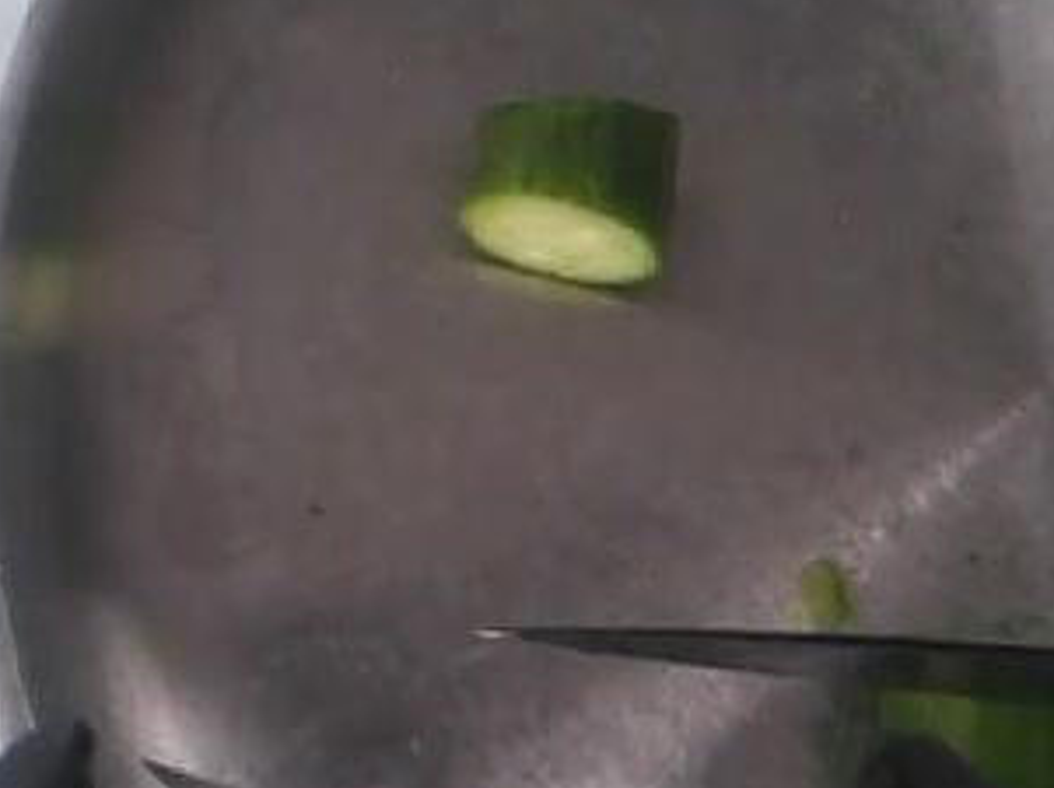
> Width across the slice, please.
Approx. 21 mm
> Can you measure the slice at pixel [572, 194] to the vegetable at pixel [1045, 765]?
Approx. 73 mm
